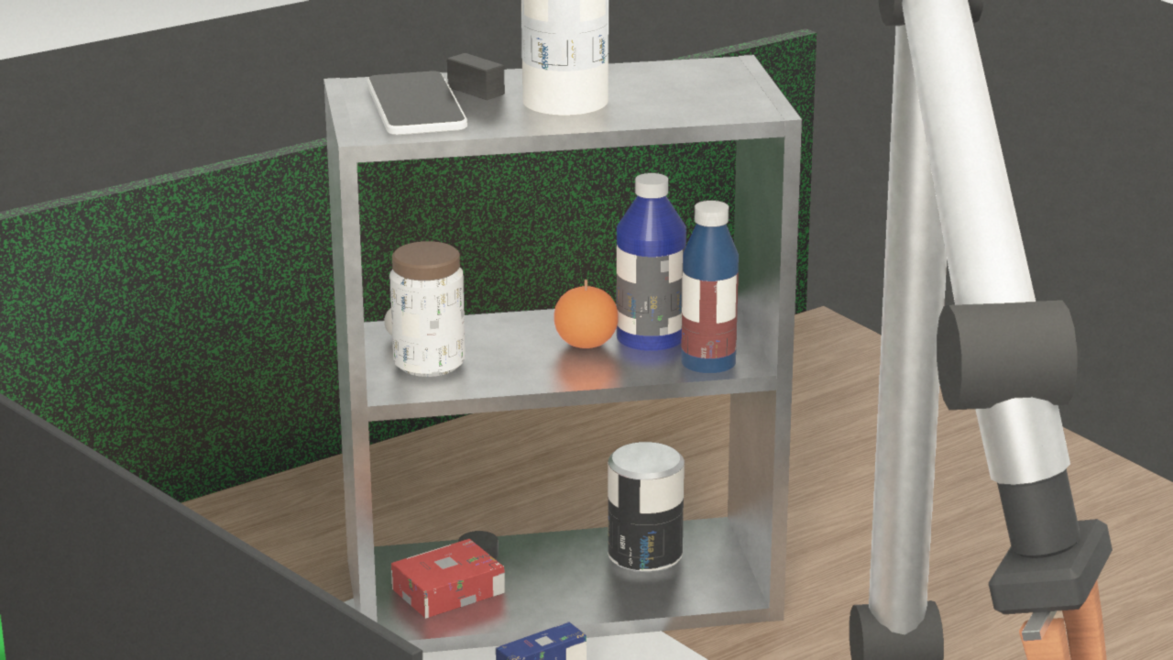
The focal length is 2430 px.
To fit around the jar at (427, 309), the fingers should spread 6cm.
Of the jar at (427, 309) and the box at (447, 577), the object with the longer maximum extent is the jar.
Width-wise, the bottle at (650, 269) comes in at 6cm.
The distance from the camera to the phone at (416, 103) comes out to 214cm.
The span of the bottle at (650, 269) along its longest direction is 17cm.
